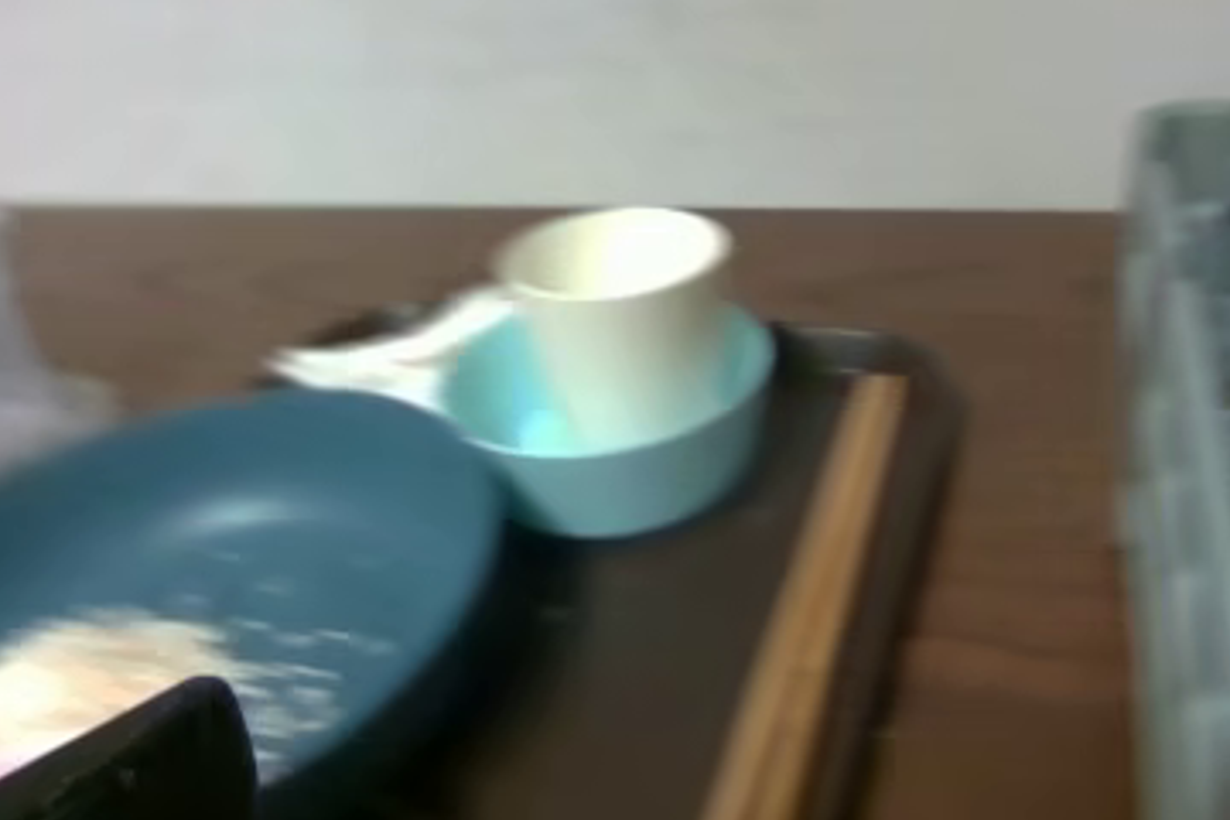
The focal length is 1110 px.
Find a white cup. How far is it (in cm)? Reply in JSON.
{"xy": [630, 333], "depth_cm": 35.7}
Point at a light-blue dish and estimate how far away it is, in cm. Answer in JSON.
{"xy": [592, 493], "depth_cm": 36.5}
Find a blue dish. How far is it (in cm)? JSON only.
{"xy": [288, 510], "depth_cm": 39.0}
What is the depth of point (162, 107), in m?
0.698
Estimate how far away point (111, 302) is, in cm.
60.2
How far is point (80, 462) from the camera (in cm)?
37.3
